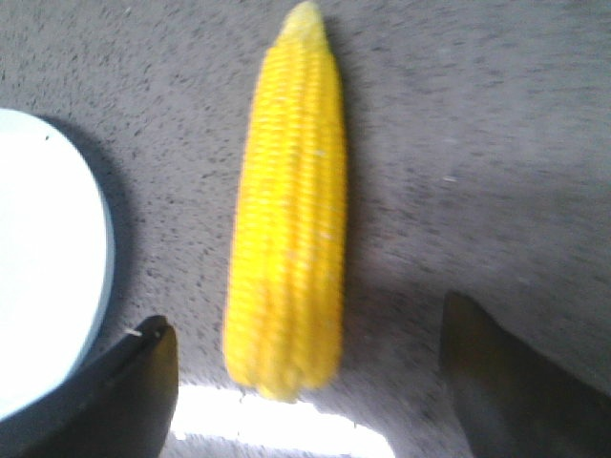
Prompt: Find the left/right offset of the plate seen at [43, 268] relative to the tips of the gripper.
(1) left by 6 inches
(2) right by 6 inches
Response: (1) left by 6 inches

Prompt: the depth at the yellow corn?
(1) 7 inches
(2) 2 inches
(3) 4 inches
Response: (1) 7 inches

Prompt: How far ahead, along the approach direction, is the plate from the gripper fingers?
(1) 5 inches
(2) 4 inches
Response: (1) 5 inches

Prompt: Sighting down the gripper, is the yellow corn within 1 inch of that line?
(1) No
(2) Yes
Response: (2) Yes

